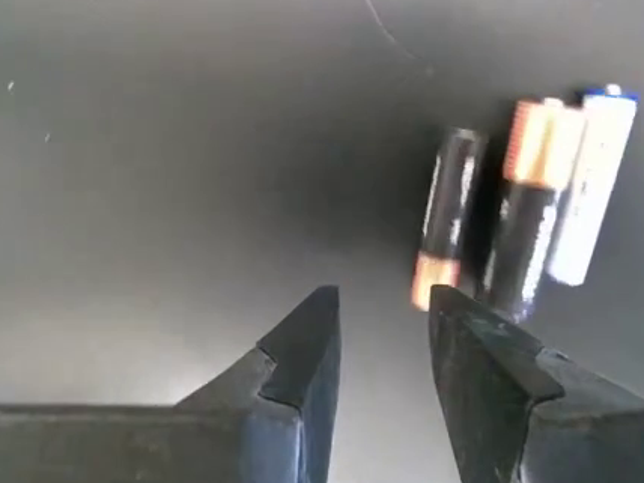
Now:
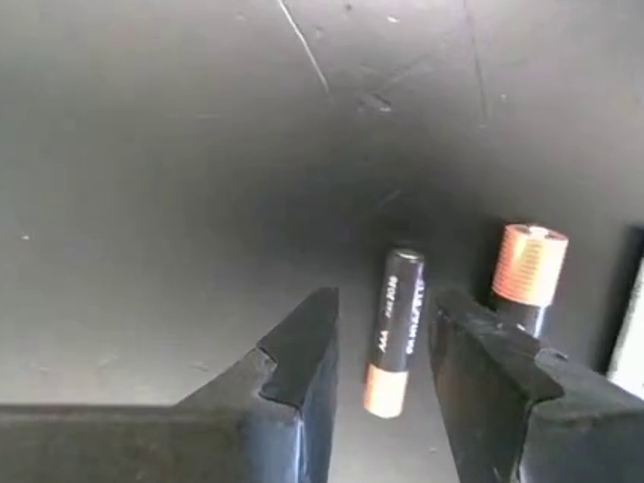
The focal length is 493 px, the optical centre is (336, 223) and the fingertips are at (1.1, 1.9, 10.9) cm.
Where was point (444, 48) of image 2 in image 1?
out of view
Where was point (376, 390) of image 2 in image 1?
[424, 280]
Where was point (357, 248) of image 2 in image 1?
[398, 133]
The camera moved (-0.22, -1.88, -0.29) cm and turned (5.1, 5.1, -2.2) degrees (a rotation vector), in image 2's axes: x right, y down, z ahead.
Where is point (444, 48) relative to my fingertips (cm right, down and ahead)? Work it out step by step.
In image 1: out of view, so can't triangulate
Estimated depth ≈ 12.1 cm
Right of the camera = (x - centre x) × depth / focal length = (444 - 336) × 12.1 / 493 = 2.7 cm
Down from the camera = (y - centre y) × depth / focal length = (48 - 223) × 12.1 / 493 = -4.3 cm
From the fingertips = (right, down, depth) - fingertips = (2.7, -4.3, 12.1) - (1.1, 1.9, 10.9) = (1.6, -6.2, 1.2) cm
Between the fingers? no
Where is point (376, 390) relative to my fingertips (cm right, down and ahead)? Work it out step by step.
In image 1: (424, 280)
Lens distortion: small
Corrected for the turn = (424, 280) rotated by (-5.1, -5.1, 2.2) degrees = (377, 327)
Parallax in y = 327 - 390 = -63 px
Pixels from centre = 327 - 223 = 104 px
Depth = (focal length × move down - pixels from centre × move ahead) / parallax = (493 × (-1.88) - 104 × (-0.29)) / (-63) = (-926.84 - (-30.16)) / (-63) = -896.68 / (-63) = 14.2 cm
Right of the camera = (x - centre x) × depth / focal length = (376 - 336) × 14.2 / 493 = 1.2 cm
Down from the camera = (y - centre y) × depth / focal length = (390 - 223) × 14.2 / 493 = 4.8 cm
From the fingertips = (right, down, depth) - fingertips = (1.2, 4.8, 14.2) - (1.1, 1.9, 10.9) = (0.1, 2.9, 3.3) cm
Between the fingers? no
